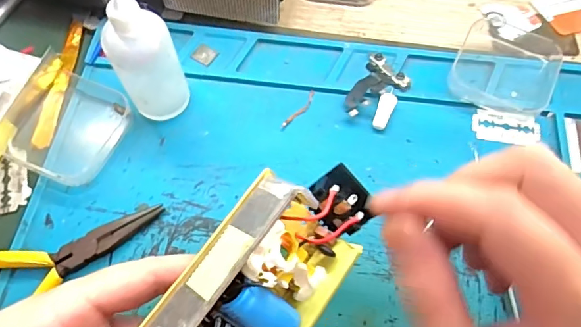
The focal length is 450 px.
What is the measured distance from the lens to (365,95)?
289mm

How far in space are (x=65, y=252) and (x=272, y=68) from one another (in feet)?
0.545

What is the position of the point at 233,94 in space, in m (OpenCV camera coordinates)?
(-0.037, -0.045, 0.299)

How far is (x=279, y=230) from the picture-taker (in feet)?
0.583

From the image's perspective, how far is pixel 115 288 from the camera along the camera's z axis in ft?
0.640

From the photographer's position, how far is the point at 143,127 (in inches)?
11.18

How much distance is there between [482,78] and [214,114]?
0.178 m

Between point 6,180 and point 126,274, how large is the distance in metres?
0.124

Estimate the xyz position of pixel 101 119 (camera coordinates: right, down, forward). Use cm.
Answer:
(-11.7, -2.7, 28.7)

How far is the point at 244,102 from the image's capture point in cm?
29.6

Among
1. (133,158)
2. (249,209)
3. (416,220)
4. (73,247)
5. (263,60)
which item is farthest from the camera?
(263,60)

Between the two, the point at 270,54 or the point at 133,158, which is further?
the point at 270,54

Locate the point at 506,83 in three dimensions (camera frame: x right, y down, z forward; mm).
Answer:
(143, -53, 293)

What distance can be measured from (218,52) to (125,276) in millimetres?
167

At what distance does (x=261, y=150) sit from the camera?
0.279 metres

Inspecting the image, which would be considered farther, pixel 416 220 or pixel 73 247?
pixel 73 247

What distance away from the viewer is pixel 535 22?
0.325m

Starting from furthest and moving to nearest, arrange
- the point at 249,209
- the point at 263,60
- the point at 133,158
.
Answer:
the point at 263,60
the point at 133,158
the point at 249,209

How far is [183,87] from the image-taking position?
0.928 ft

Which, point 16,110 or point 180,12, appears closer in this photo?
point 16,110

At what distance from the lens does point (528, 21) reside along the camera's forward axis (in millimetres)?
326

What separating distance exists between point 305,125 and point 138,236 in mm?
118
